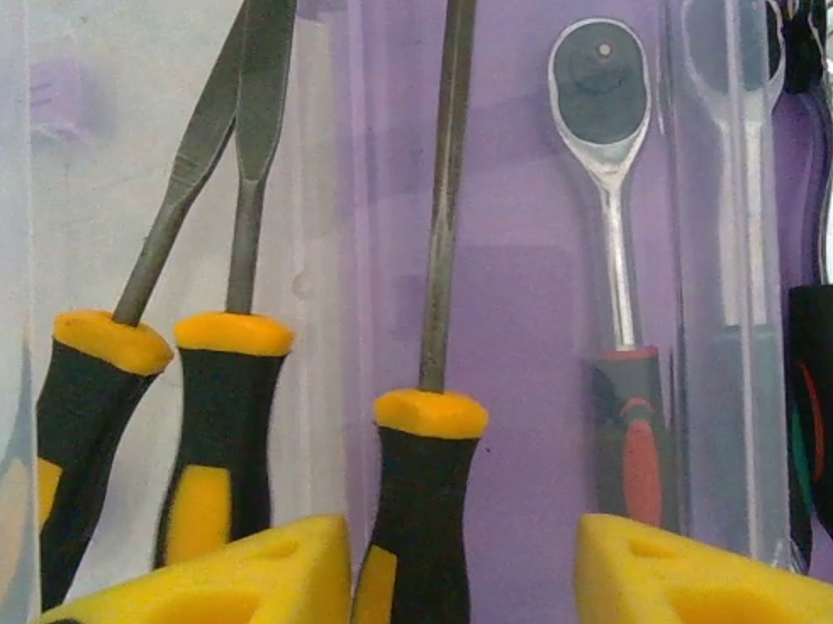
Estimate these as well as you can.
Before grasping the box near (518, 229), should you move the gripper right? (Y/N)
Y
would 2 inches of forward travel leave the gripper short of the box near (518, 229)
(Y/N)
Y
